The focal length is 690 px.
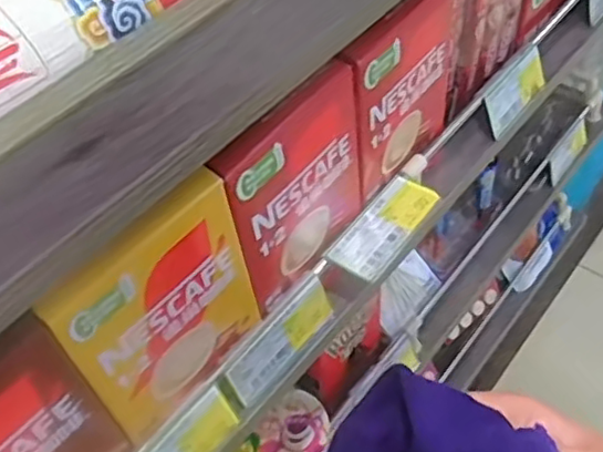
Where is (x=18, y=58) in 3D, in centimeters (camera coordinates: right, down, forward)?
(-8.6, -5.1, 22.3)

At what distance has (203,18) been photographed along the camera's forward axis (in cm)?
24.8

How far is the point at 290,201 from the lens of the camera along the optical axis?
375 millimetres

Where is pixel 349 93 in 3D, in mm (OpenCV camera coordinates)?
(27, -71, 379)

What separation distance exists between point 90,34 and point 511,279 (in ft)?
2.579

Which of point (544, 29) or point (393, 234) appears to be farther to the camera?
point (544, 29)

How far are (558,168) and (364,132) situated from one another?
0.446 m

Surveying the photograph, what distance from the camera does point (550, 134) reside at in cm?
83.2

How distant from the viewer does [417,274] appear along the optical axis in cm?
66.9

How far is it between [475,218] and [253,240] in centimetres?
43.0

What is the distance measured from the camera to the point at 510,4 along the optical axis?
1.712ft

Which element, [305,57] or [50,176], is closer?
[50,176]

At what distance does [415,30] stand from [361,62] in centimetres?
5.6

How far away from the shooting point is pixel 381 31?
37.7 centimetres

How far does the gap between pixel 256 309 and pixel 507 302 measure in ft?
2.036

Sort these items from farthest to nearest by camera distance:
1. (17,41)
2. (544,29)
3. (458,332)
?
(458,332)
(544,29)
(17,41)

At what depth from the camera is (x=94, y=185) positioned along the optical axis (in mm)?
243

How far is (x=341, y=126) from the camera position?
0.387 m

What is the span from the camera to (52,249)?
0.793 feet

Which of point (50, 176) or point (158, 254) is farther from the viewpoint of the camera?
point (158, 254)

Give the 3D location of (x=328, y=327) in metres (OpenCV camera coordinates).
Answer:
(0.019, 0.066, 0.445)

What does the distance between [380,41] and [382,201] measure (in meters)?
0.115

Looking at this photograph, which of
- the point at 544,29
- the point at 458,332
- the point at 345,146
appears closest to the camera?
the point at 345,146
